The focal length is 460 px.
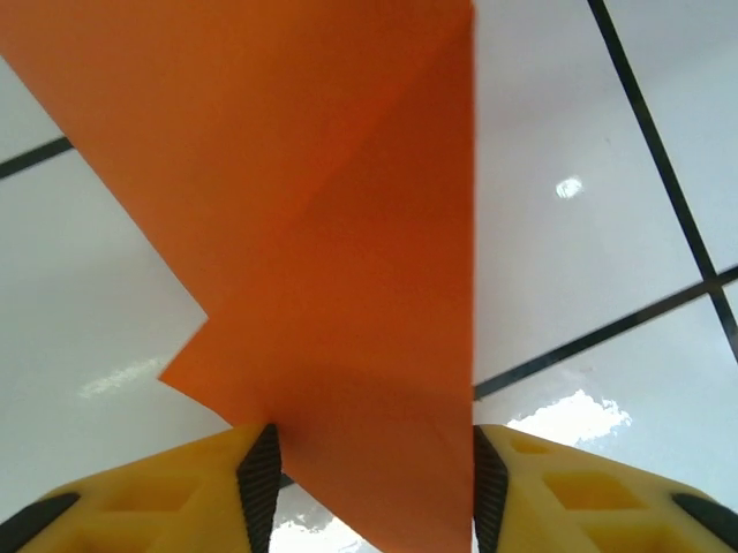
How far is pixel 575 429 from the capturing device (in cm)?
12.0

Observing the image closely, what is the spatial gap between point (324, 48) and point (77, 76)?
62 mm

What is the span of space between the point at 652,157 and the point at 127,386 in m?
0.149

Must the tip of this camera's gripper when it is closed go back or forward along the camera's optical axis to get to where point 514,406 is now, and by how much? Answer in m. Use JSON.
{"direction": "forward", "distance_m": 0.025}

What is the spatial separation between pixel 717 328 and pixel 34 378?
179 millimetres

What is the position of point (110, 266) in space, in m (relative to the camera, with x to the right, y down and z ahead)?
(-0.065, -0.003, 0.115)

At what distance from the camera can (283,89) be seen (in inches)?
4.32

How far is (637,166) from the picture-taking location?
11.9 centimetres

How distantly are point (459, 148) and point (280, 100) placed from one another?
0.148ft

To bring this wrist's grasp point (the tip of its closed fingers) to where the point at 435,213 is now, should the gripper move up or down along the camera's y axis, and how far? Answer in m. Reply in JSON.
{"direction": "up", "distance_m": 0.050}

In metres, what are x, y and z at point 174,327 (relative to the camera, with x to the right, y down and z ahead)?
(-0.049, 0.012, 0.116)

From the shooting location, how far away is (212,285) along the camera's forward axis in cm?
11.5

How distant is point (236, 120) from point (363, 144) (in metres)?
0.032

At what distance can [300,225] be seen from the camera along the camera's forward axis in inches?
4.28

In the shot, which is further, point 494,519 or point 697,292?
point 697,292

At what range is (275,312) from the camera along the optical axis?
0.111 m

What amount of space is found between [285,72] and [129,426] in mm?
97

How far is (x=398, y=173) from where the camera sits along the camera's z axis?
4.17 inches

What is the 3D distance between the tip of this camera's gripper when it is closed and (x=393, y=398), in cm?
1.3

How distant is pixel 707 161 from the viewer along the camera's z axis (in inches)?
4.69

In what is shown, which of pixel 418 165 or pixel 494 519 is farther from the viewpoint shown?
pixel 418 165

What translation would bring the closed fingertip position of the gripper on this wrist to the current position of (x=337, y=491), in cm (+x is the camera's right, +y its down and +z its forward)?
(-0.9, 2.0, 2.3)

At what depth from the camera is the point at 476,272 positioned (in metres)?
0.118

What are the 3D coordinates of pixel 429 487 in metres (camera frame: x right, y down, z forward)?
(0.014, 0.048, 0.105)
